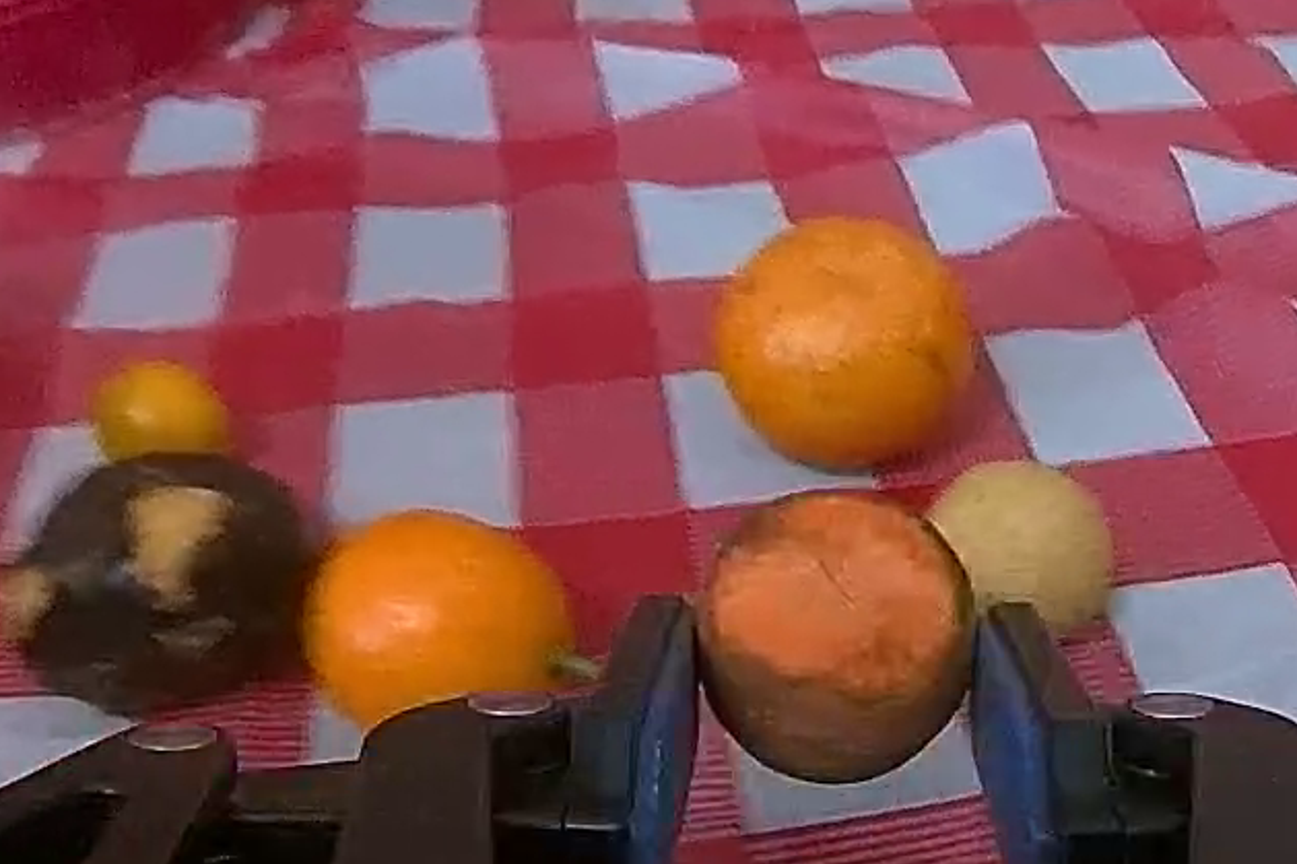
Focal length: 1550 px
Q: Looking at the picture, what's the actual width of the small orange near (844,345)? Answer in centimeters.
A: about 3.8 cm
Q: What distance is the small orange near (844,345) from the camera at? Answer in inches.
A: about 8.9 in
